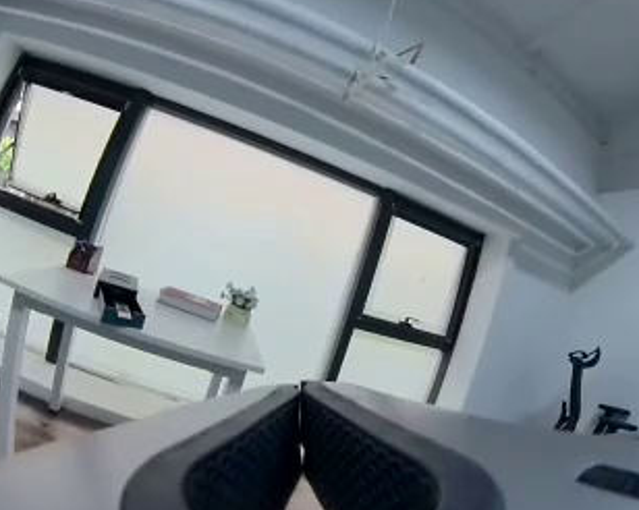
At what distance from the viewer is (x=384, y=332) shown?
2.136 m

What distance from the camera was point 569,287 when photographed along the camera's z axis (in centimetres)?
240.0

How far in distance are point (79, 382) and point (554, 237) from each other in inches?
137.39

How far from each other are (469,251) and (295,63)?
73.45 inches

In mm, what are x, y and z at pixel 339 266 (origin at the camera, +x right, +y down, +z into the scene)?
(130, 76, 2058)

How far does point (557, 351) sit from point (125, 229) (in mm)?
3428

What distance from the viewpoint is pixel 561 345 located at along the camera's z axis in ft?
7.794

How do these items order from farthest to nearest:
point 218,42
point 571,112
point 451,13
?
point 571,112 > point 451,13 > point 218,42

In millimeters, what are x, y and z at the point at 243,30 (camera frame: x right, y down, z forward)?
(-323, -994, 1162)

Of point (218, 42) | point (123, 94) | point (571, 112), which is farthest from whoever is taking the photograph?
point (571, 112)

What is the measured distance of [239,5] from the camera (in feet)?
3.251

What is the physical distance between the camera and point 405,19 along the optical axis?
1652 mm

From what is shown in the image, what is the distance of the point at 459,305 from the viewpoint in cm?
231.1

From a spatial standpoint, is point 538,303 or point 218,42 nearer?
point 218,42

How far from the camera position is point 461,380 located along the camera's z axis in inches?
82.67

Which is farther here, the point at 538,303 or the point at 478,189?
the point at 538,303

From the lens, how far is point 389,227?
208.3 centimetres

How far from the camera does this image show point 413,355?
2.260 m

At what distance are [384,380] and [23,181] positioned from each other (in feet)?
9.373

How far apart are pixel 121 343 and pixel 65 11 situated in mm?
1843

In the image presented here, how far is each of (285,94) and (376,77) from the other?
508mm

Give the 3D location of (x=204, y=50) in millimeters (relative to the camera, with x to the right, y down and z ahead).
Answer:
(-600, -1085, 1400)

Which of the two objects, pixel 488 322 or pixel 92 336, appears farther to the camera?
pixel 488 322
